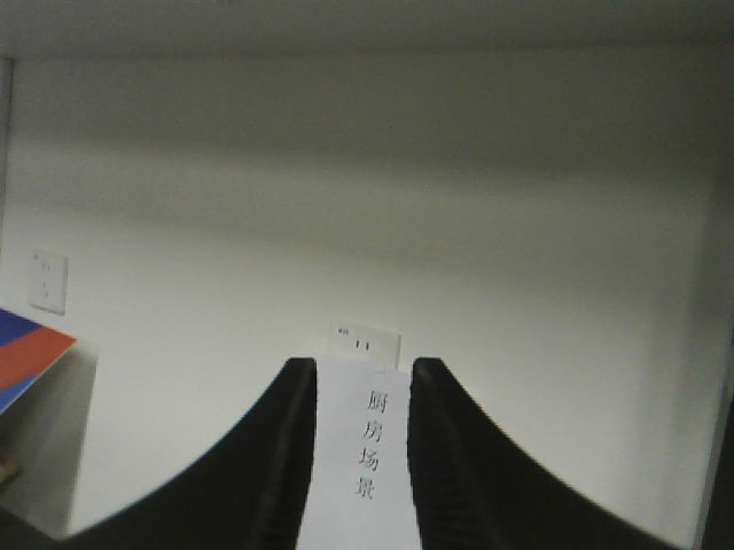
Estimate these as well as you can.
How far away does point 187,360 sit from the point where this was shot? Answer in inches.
~30.2 in.

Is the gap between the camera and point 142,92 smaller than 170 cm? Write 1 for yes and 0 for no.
1

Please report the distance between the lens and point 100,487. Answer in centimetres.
~87.3 cm.

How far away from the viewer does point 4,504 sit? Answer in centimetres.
~99.3 cm.

